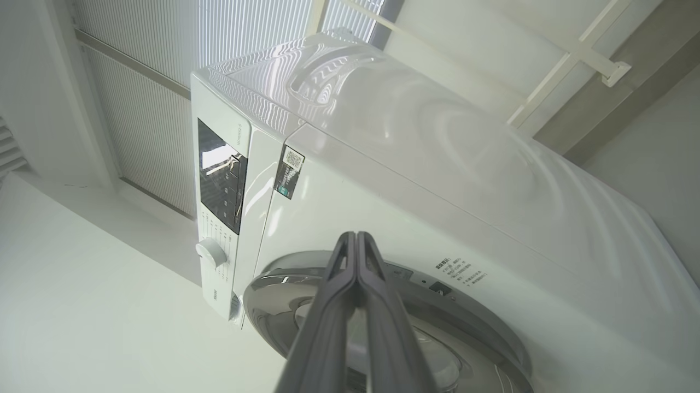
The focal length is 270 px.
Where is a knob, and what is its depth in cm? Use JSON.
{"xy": [210, 251], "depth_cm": 44.6}
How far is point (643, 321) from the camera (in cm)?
24.3
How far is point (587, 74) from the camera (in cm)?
86.1
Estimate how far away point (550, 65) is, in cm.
88.3
